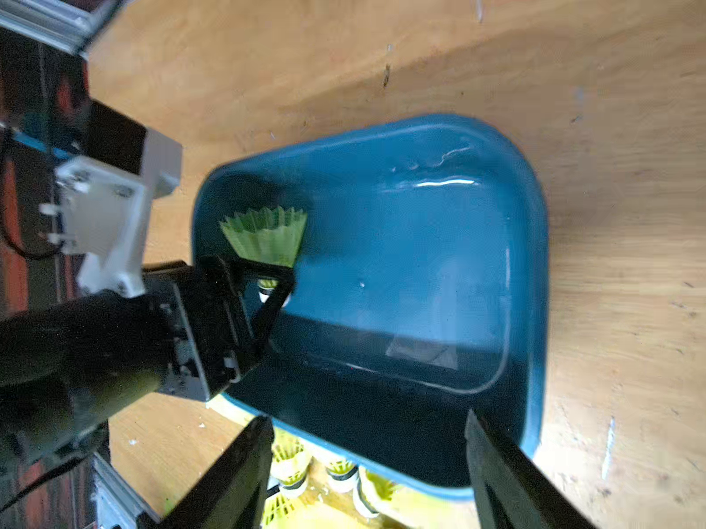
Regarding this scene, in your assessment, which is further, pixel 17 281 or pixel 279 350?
pixel 17 281

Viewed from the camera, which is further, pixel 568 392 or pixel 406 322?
pixel 406 322

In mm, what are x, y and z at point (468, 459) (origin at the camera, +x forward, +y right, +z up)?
(86, 34, -53)

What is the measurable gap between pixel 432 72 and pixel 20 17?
0.682 metres

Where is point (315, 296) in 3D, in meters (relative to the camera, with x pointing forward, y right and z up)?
(0.251, -0.031, -0.025)

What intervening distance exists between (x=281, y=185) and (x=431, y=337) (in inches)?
6.18

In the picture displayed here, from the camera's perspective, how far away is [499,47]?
16.7 cm

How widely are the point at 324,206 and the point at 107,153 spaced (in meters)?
0.134

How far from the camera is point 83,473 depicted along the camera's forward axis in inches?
23.72

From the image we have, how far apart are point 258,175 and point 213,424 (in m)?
0.292

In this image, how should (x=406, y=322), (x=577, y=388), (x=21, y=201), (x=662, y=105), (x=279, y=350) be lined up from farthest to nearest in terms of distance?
(x=21, y=201) → (x=279, y=350) → (x=406, y=322) → (x=577, y=388) → (x=662, y=105)

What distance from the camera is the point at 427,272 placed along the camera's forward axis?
0.640 ft

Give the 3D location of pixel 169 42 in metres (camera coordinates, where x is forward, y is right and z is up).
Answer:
(0.361, -0.221, 0.250)

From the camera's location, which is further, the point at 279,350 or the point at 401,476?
the point at 279,350

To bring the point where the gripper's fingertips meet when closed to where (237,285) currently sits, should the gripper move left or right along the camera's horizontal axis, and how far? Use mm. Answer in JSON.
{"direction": "left", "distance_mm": 68}

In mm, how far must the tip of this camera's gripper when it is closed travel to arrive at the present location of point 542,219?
95

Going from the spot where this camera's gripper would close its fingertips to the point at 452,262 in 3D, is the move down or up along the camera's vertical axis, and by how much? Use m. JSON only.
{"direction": "up", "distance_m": 0.051}

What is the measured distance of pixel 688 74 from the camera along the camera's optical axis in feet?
0.418

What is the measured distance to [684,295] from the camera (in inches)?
5.22

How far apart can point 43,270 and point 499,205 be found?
2.474 ft

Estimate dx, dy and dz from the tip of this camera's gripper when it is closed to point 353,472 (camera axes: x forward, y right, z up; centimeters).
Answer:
(12.8, -0.2, -9.6)

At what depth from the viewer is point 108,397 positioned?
0.425 ft

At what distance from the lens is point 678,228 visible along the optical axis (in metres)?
0.132

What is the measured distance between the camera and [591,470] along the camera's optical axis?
156 millimetres

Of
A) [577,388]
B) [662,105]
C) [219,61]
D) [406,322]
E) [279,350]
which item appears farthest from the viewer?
[219,61]

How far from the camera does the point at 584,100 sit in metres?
0.147

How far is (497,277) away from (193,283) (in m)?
0.164
